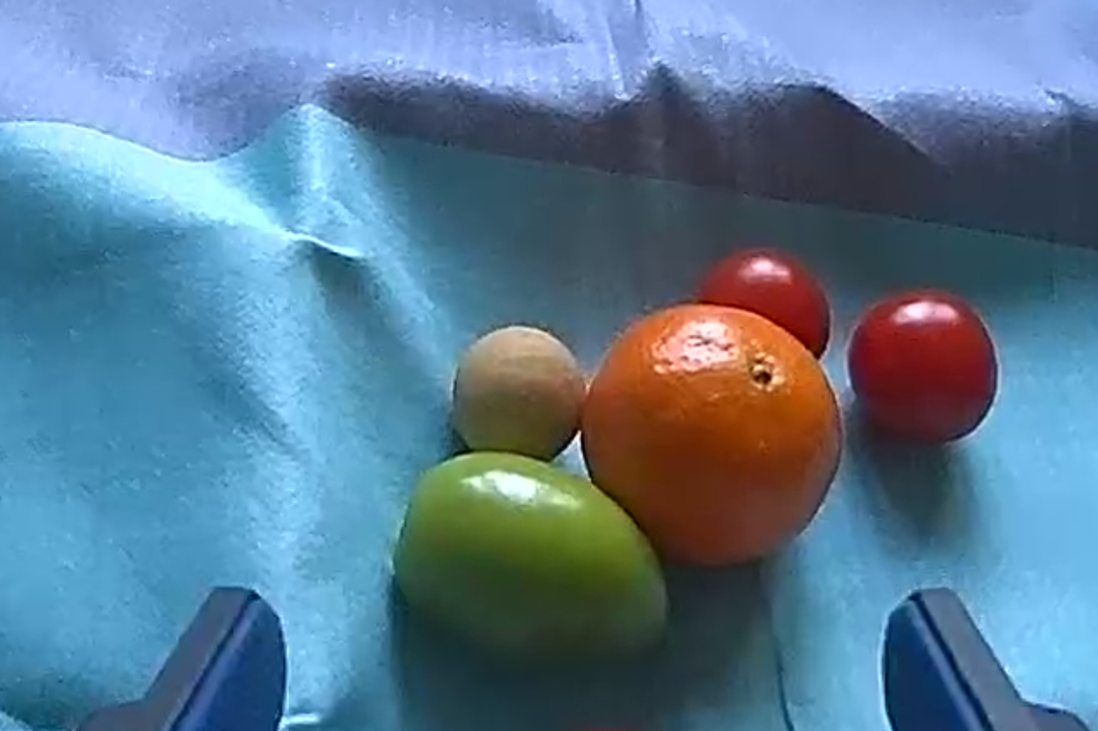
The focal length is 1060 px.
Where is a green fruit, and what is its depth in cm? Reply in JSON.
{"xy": [510, 552], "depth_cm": 15.8}
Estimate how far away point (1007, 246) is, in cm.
24.6
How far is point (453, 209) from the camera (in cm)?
21.3
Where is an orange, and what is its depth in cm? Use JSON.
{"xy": [713, 427], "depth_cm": 16.9}
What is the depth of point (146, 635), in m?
0.15
